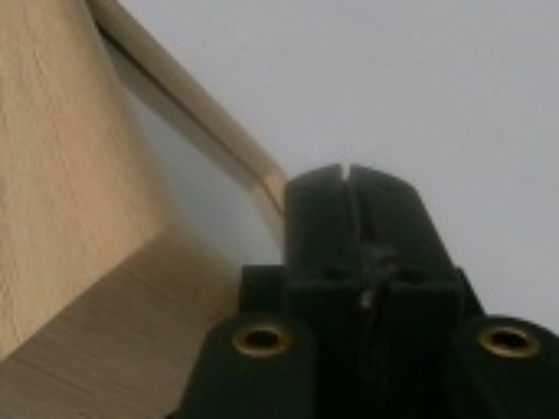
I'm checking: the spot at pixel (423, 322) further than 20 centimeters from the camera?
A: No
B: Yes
A
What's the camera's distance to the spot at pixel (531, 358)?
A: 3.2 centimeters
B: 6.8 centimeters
B
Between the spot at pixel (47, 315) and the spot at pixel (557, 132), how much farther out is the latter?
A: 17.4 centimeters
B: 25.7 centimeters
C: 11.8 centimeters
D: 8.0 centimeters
A
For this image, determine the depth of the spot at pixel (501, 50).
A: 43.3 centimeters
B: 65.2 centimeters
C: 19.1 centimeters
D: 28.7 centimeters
D
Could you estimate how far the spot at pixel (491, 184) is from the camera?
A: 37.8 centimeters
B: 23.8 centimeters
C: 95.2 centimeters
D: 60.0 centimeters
B
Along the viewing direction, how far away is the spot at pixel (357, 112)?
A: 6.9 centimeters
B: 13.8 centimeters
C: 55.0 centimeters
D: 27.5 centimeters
D
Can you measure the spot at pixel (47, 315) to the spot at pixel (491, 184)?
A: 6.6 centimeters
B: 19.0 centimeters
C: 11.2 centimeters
B
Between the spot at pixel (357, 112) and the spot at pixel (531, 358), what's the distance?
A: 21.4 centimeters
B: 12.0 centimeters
A
